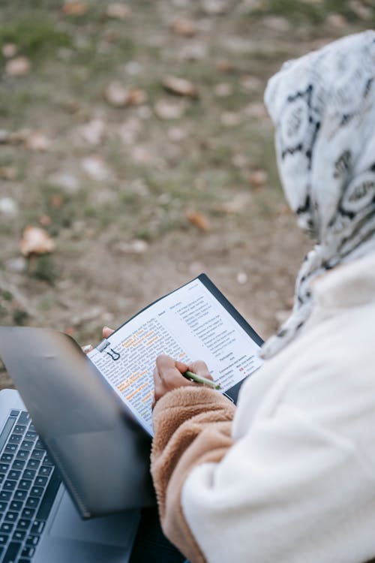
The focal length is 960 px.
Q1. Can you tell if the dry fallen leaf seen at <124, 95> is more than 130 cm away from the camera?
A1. Yep

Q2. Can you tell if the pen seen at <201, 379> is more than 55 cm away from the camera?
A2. Yep

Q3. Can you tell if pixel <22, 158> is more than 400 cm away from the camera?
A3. Nope

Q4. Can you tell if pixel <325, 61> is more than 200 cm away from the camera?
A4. Nope

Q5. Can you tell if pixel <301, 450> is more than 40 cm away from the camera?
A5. Yep

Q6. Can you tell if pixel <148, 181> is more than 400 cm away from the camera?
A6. Nope

